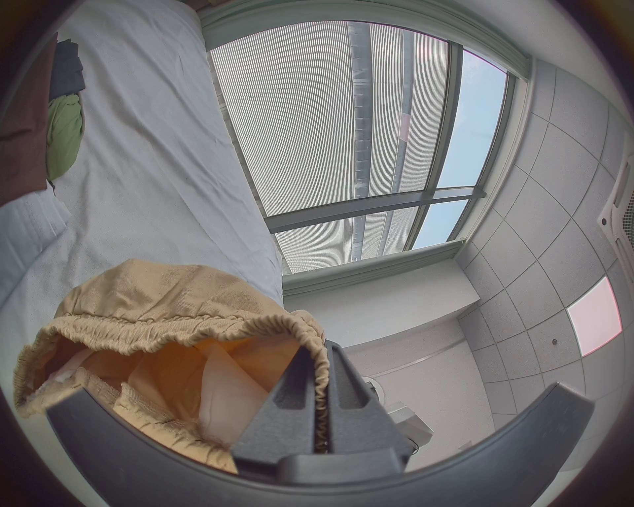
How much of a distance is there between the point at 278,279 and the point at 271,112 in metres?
1.24

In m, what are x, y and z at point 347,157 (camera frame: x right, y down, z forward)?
(0.242, -0.748, 1.215)

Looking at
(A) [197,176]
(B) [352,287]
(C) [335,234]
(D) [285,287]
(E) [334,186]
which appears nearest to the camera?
(A) [197,176]

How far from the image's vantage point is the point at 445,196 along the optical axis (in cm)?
151.8

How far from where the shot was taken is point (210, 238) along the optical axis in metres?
0.52

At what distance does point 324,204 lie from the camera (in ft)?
5.05

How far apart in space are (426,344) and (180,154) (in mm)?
3392

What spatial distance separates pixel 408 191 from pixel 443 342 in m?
2.52

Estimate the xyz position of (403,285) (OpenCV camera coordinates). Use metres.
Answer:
(1.210, 0.447, 2.217)

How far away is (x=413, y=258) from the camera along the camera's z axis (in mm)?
2110

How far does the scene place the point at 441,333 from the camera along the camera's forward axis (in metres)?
2.33

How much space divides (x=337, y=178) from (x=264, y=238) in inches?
30.22

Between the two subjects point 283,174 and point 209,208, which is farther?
point 283,174

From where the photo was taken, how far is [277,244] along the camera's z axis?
1.66 meters

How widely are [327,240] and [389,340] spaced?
1.61 meters

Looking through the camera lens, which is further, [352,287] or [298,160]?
[352,287]

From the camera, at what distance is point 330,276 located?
6.579ft

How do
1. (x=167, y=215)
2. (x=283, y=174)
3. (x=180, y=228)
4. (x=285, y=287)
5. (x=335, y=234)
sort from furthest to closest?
(x=285, y=287) → (x=335, y=234) → (x=283, y=174) → (x=180, y=228) → (x=167, y=215)

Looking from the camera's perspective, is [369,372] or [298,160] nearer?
[298,160]

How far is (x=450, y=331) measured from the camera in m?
2.32

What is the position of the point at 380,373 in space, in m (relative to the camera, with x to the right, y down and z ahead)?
(0.953, 1.785, 2.128)

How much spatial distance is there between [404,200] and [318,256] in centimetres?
106.9

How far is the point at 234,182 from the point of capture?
822 mm
